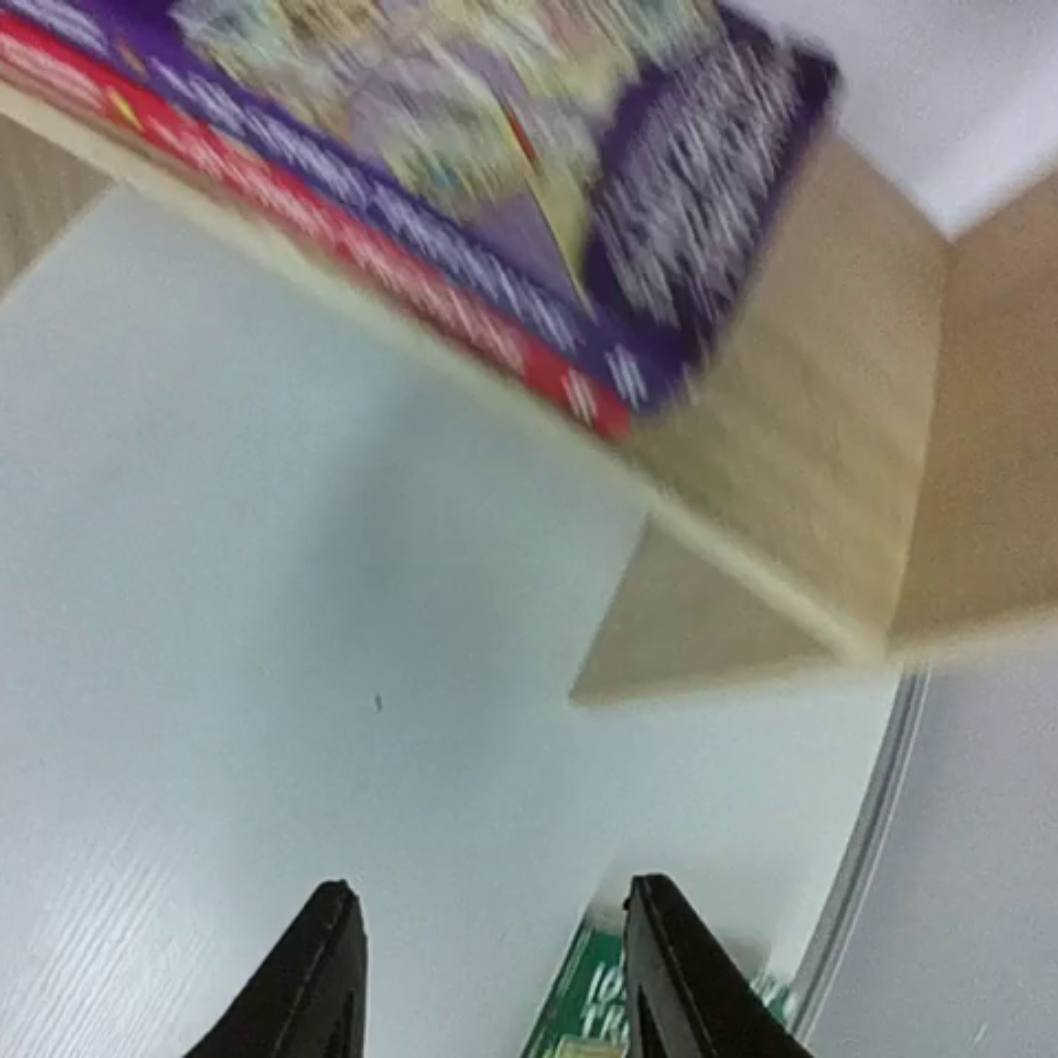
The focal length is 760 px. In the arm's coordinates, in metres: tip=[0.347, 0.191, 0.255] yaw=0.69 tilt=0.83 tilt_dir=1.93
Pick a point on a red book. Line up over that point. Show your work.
Red book: pixel (322, 225)
Where the gripper would land: (305, 808)
Error right in the image ≈ -0.027 m, ignoring height (the point only appears right of the landing spot because of the viewpoint)
Error up in the image ≈ 0.136 m
Image right, in the arm's axes = (cos(yaw), sin(yaw)) = (cos(0.69), sin(0.69)) = (0.771, 0.637)
Image up, in the arm's axes = (-sin(yaw), cos(yaw)) = (-0.637, 0.771)
Move = error right × image right + error up × image up = -0.027 × (0.771, 0.637) + 0.136 × (-0.637, 0.771) = (-0.107, 0.088) m
Goal = tip + move = (0.347, 0.191) + (-0.107, 0.088) = (0.240, 0.279) m
Distance to move = √((-0.107)² + 0.088²) = 0.139 m
Already lined up (within 0.02 m)? 0.139 ≥ 0.02, so no
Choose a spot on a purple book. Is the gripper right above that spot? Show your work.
Purple book: pixel (587, 159)
Where the gripper would land: (305, 808)
Error right in the image ≈ 0.027 m
Error up in the image ≈ 0.149 m
Image right, in the arm's axes = (cos(yaw), sin(yaw)) = (cos(0.69), sin(0.69)) = (0.771, 0.637)
Image up, in the arm's axes = (-sin(yaw), cos(yaw)) = (-0.637, 0.771)
Move = error right × image right + error up × image up = 0.027 × (0.771, 0.637) + 0.149 × (-0.637, 0.771) = (-0.074, 0.132) m
Goal = tip + move = (0.347, 0.191) + (-0.074, 0.132) = (0.273, 0.323) m
Distance to move = √((-0.074)² + 0.132²) = 0.151 m
Lined up (within 0.02 m)? 0.151 ≥ 0.02, so no
